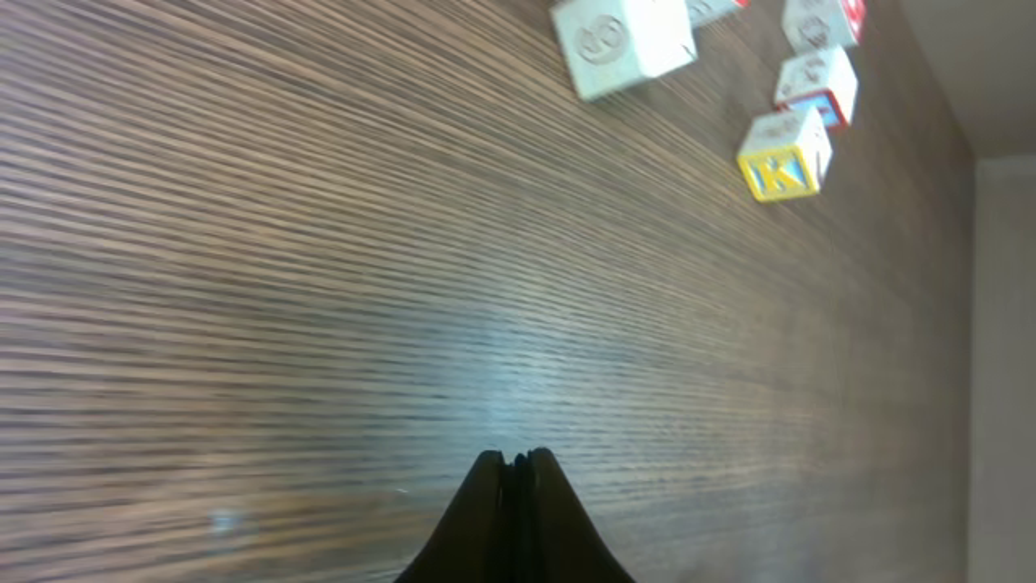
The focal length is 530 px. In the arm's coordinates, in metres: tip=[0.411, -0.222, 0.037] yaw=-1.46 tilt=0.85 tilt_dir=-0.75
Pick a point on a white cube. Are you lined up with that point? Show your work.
White cube: at (818, 83)
Going straight down, the gripper lands at: (388, 433)
Gap right in the image ≈ 0.214 m
Gap up in the image ≈ 0.148 m
Image right, in the arm's axes = (cos(yaw), sin(yaw)) = (cos(-1.46), sin(-1.46)) = (0.111, -0.994)
Image up, in the arm's axes = (-sin(yaw), cos(yaw)) = (0.994, 0.111)
Move = gap right × image right + gap up × image up = 0.214 × (0.111, -0.994) + 0.148 × (0.994, 0.111) = (0.171, -0.196) m
New position = tip + move = (0.411, -0.222) + (0.171, -0.196) = (0.582, -0.418) m
Length of the move = √(0.171² + (-0.196)²) = 0.260 m
Lined up (within 0.02 m)? 0.260 ≥ 0.02, so no
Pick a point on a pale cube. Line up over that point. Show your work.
Pale cube: at (785, 153)
Going straight down, the gripper lands at: (388, 433)
Gap right in the image ≈ 0.180 m
Gap up in the image ≈ 0.106 m
Image right, in the arm's axes = (cos(yaw), sin(yaw)) = (cos(-1.46), sin(-1.46)) = (0.111, -0.994)
Image up, in the arm's axes = (-sin(yaw), cos(yaw)) = (0.994, 0.111)
Move = gap right × image right + gap up × image up = 0.180 × (0.111, -0.994) + 0.106 × (0.994, 0.111) = (0.125, -0.167) m
New position = tip + move = (0.411, -0.222) + (0.125, -0.167) = (0.536, -0.389) m
Length of the move = √(0.125² + (-0.167)²) = 0.209 m
Lined up before the move (within 0.02 m)? 0.209 ≥ 0.02, so no
